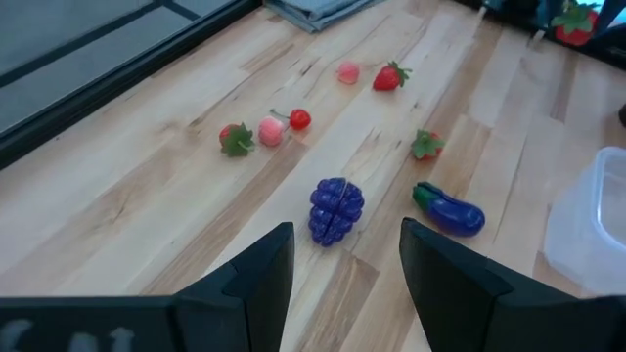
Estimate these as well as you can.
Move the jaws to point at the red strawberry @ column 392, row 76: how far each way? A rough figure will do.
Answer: 89mm to the right / 40mm up
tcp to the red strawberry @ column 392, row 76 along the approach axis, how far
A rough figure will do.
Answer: ~343mm
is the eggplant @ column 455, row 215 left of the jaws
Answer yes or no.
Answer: no
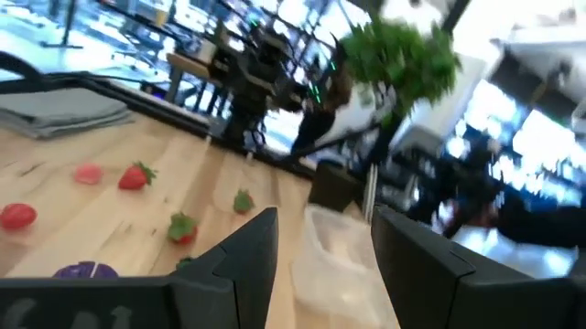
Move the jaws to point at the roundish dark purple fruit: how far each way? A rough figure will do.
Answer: 167mm to the left / 91mm down
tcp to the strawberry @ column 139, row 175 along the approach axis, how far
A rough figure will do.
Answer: ~282mm
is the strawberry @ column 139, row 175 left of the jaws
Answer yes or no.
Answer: yes
